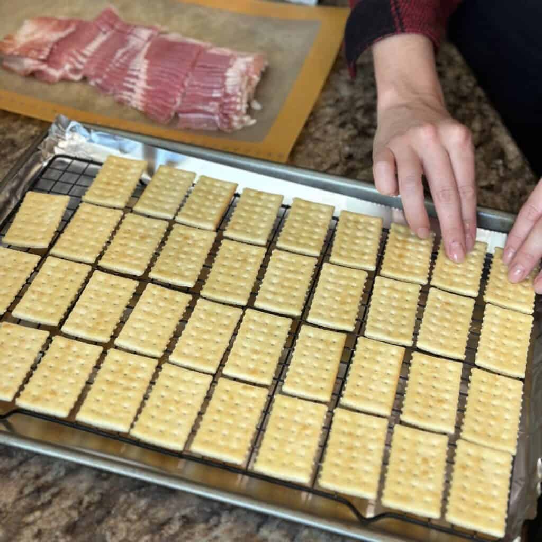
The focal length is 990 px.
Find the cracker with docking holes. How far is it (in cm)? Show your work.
Position in the image: (479, 489)
Endpoints: (477, 444), (480, 532)
Apparent size = sqrt((480 - 477)^2 + (532 - 444)^2) = 88 px
Physical size: about 4.9 cm
Depth = focal length * physical size / apparent size = 990 * 4.9 / 88 = 55.1 cm
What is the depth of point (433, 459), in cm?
56.0
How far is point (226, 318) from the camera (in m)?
0.618
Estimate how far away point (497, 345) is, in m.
0.612
